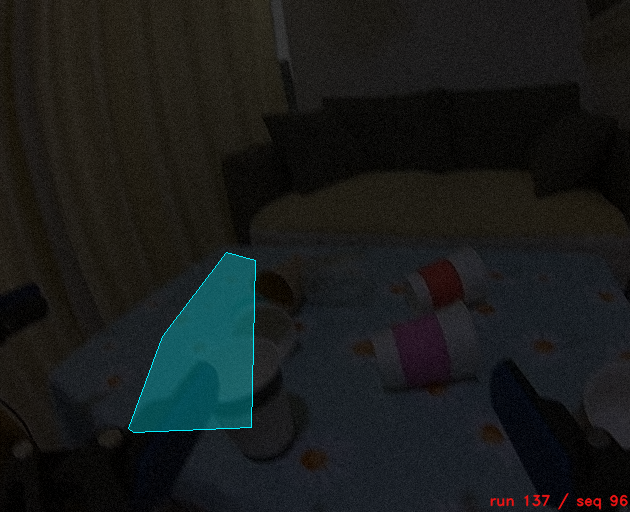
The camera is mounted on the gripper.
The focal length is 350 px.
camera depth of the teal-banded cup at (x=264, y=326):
38.3 centimetres
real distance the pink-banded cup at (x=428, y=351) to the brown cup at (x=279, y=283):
25.0 centimetres
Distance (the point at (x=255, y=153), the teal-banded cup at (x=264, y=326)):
90.0 centimetres
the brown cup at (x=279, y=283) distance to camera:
48.2 centimetres
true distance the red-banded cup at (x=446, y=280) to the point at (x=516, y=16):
138.8 centimetres
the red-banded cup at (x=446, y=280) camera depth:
39.0 centimetres
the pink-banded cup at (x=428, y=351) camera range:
28.6 centimetres
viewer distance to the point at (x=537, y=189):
83.5 centimetres
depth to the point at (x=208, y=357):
27.0 centimetres
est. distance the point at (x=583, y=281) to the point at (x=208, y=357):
49.2 centimetres
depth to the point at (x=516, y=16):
102.9 centimetres
